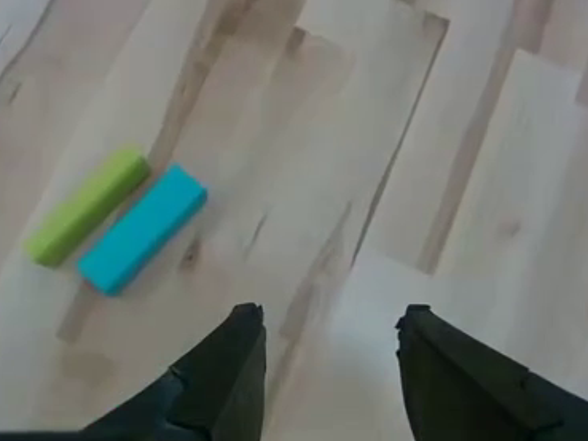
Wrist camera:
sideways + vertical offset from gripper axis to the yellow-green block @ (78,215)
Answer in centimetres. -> 12.0 cm to the left, 2.7 cm down
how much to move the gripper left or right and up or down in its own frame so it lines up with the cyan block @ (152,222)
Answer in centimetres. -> 8.2 cm to the left, 3.0 cm down
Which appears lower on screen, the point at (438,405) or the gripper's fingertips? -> the point at (438,405)
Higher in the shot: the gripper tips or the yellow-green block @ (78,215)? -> the yellow-green block @ (78,215)
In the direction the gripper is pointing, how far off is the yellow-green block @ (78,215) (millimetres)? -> 163 mm
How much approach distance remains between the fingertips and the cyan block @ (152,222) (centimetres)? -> 16.3 cm
